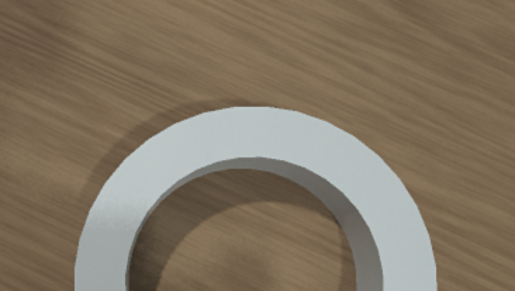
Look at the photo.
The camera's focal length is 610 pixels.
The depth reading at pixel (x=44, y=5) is 209 mm.
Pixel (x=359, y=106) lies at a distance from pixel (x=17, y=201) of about 121 mm.
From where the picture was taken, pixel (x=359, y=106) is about 221 mm away.
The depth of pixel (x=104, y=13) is 212 mm.
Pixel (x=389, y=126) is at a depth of 221 mm.
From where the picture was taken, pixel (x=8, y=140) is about 198 mm away.
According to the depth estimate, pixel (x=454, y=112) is 226 mm from the camera.
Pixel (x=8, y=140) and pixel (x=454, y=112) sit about 151 mm from each other.
